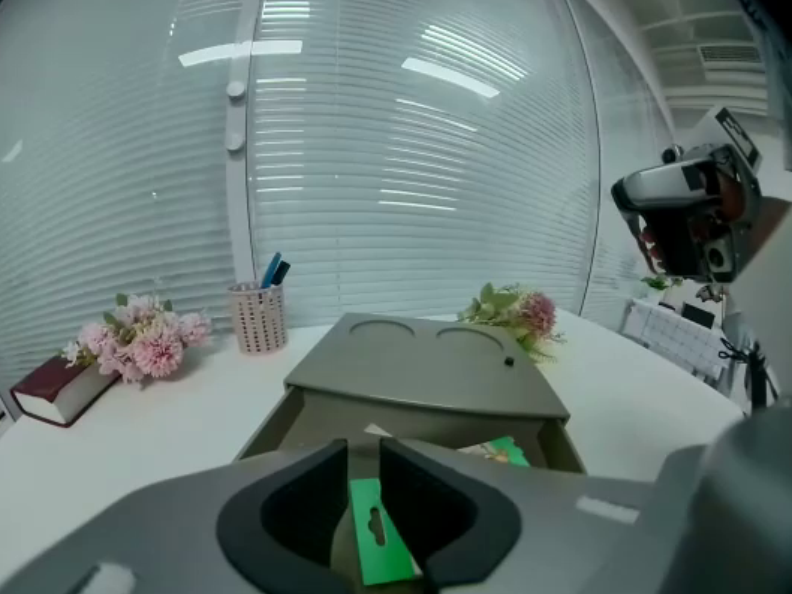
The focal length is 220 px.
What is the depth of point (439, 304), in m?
0.518
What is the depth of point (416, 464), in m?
0.077
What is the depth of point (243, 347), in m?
0.307
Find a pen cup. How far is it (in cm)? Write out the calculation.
Location: (256, 320)
Opposite edges: (233, 320), (284, 314)
Size in the image = sqrt((284 - 233)**2 + (320 - 314)**2) = 51 px
True size ~ 7.3 cm
Distance = focal length * true size / size in the image = 220 * 7.3 / 51 = 31.5 cm
